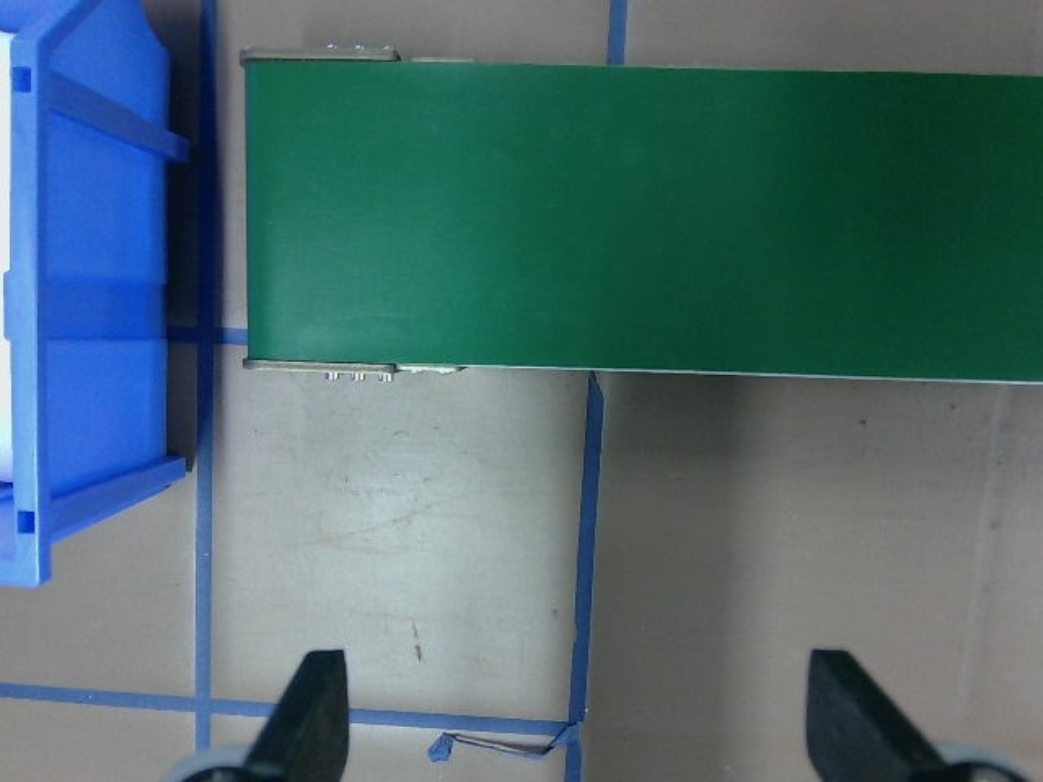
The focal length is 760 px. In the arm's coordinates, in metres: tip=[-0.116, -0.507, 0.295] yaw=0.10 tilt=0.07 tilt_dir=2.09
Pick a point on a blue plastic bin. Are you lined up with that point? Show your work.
Blue plastic bin: pixel (92, 142)
Going straight down, the gripper lands at: (564, 462)
Gap right in the picture ~ -0.227 m
Gap up in the picture ~ 0.174 m
Picture right, in the arm's axes = (cos(yaw), sin(yaw)) = (cos(0.10), sin(0.10)) = (0.995, 0.100)
Picture up, in the arm's axes = (-sin(yaw), cos(yaw)) = (-0.100, 0.995)
Move = gap right * picture right + gap up * picture up = -0.227 * (0.995, 0.100) + 0.174 * (-0.100, 0.995) = (-0.243, 0.150) m
Target = tip + move = (-0.116, -0.507) + (-0.243, 0.150) = (-0.359, -0.357) m
Distance to move = sqrt((-0.243)**2 + 0.150**2) = 0.286 m
Lined up (within 0.02 m)? 0.286 >= 0.02, so no
